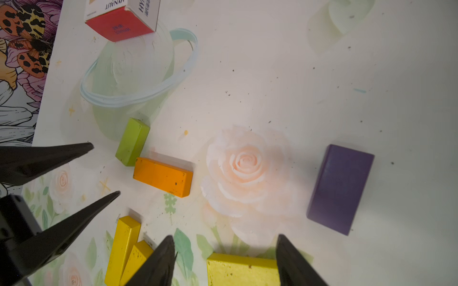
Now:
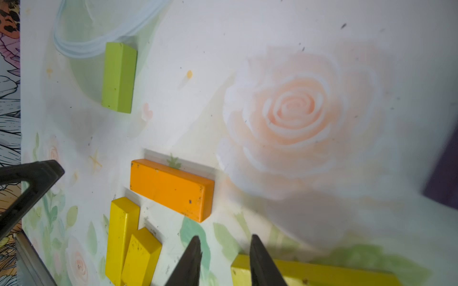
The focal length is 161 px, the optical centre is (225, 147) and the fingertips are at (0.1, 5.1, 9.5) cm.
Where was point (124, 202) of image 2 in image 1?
[128, 219]
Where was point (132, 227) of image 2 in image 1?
[134, 240]
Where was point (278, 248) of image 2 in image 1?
[238, 249]
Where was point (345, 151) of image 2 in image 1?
[272, 188]
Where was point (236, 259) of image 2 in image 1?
[210, 258]
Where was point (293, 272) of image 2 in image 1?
[244, 262]
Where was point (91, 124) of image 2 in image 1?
[104, 157]
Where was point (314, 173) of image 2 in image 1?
[257, 200]
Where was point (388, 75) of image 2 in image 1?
[289, 150]
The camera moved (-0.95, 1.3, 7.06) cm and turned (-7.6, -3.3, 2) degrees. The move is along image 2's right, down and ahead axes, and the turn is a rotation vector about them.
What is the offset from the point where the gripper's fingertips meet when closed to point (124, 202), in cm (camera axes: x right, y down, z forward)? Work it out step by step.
Match in image 1: (128, 219)
Lens distortion: small
Corrected for the turn = (128, 219) rotated by (7.6, 3.3, -2) degrees = (146, 196)
Shift in x = 146 − 124 = 22 px
Pixels from centre = 146 − 225 = -79 px
Depth = (focal length × move right − pixels from centre × move ahead) / shift = (161 × (-0.95) − (-79) × 7.06) / 22 = (-152.95 − (-557.74)) / 22 = 404.79 / 22 = 18.4 cm
Right of the camera ≈ -11.5 cm
Down from the camera ≈ 5.8 cm
Offset = (right, down, depth) − fingertips = (-11.5, 5.8, 18.4) − (0.1, 5.1, 9.5) = (-11.6, 0.7, 8.9) cm
Between the fingers? no
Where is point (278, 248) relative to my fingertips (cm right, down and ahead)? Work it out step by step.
Match in image 1: (238, 249)
Lens distortion: small
Corrected for the turn = (238, 249) rotated by (7.6, 3.3, -2) degrees = (249, 221)
Shift in x = 249 − 278 = -29 px
Pixels from centre = 249 − 225 = 24 px
Depth = (focal length × move right − pixels from centre × move ahead) / shift = (161 × (-0.95) − 24 × 7.06) / (-29) = (-152.95 − 169.44) / (-29) = -322.39 / (-29) = 11.1 cm
Right of the camera ≈ 3.7 cm
Down from the camera ≈ 6.5 cm
Offset = (right, down, depth) − fingertips = (3.7, 6.5, 11.1) − (0.1, 5.1, 9.5) = (3.6, 1.4, 1.6) cm
Between the fingers? no
